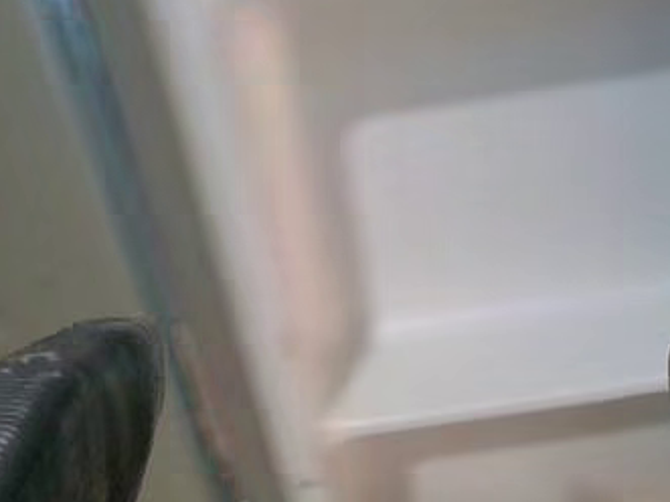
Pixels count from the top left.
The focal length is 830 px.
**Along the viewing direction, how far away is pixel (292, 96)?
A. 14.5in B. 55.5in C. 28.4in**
A

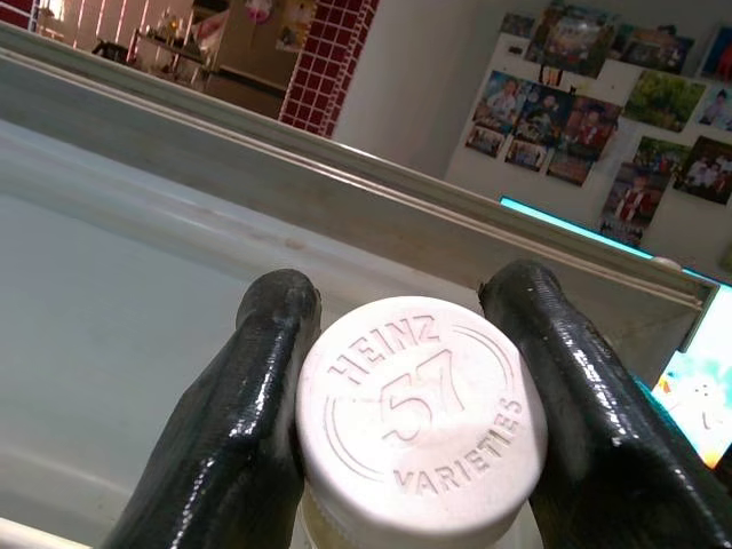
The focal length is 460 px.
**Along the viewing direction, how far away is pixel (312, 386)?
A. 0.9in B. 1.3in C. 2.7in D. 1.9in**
C

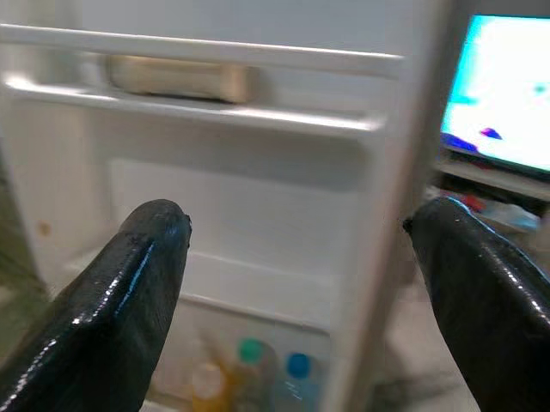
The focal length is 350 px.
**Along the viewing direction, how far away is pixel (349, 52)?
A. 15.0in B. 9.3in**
B

